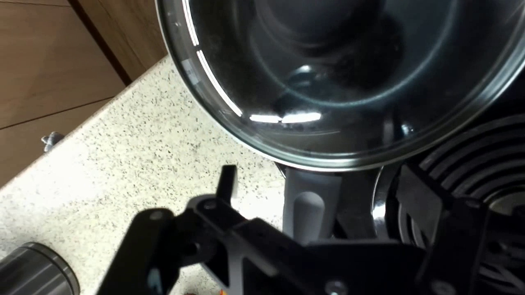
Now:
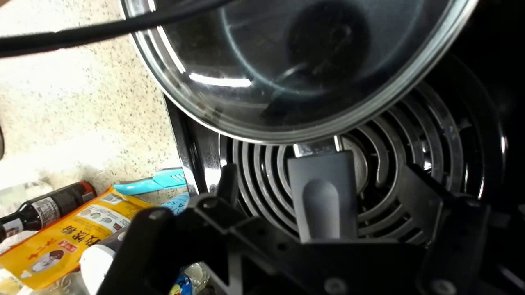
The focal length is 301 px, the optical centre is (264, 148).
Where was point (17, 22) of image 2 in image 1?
[69, 163]
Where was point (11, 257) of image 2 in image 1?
out of view
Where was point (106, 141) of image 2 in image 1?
hidden
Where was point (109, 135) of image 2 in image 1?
hidden
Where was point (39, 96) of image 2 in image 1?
[112, 226]
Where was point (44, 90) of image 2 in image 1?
[117, 220]
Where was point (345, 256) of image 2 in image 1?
on the gripper
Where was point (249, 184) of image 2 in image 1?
hidden
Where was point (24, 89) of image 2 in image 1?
[92, 225]
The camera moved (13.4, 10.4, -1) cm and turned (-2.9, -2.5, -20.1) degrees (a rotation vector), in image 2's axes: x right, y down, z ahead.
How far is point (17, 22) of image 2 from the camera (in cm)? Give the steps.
Match in image 1: (69, 163)
Lens distortion: small
Without the rotation = (69, 163) rotated by (2.9, 2.5, 20.1) degrees = (95, 84)
Parallax in x = 95 - 17 = 78 px
Pixels from centre = 95 - 264 = -169 px
Depth = (focal length × move right - pixels from centre × move ahead) / parallax = (301 × 13.4 - (-169) × (-1)) / 78 = (4033.4 - 169) / 78 = 3864.4 / 78 = 49.5 cm
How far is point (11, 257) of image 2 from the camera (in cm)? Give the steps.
Match in image 1: out of view, so can't triangulate
Depth by eye ≈ 36.8 cm
